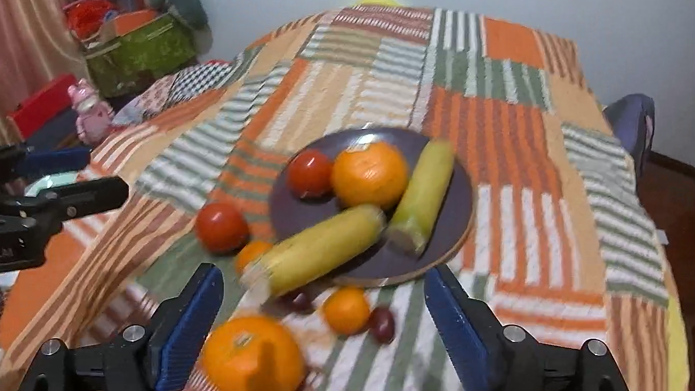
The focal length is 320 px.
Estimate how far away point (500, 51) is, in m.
0.464
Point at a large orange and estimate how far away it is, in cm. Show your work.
Position in the image: (372, 172)
Opposite edges: (332, 171), (408, 177)
Size in the image = √((408 - 332)² + (177 - 171)²) = 76 px
True size ≈ 6.5 cm
Distance = focal length · true size / size in the image = 320 · 6.5 / 76 = 27.4 cm
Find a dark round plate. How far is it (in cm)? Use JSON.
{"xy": [383, 265], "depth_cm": 24.0}
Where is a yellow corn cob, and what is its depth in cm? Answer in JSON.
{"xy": [409, 230], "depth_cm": 23.1}
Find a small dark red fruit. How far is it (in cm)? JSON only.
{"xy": [381, 323], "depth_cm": 19.3}
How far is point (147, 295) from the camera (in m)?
0.240
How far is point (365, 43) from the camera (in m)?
0.489
